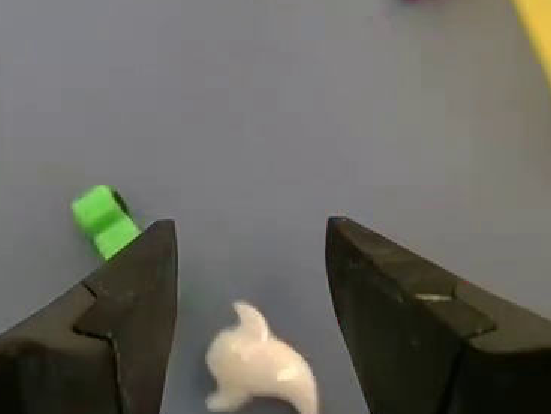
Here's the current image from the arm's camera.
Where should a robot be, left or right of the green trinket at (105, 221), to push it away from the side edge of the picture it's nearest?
Left.

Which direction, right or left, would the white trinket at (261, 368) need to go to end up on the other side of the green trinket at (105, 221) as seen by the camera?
Left.

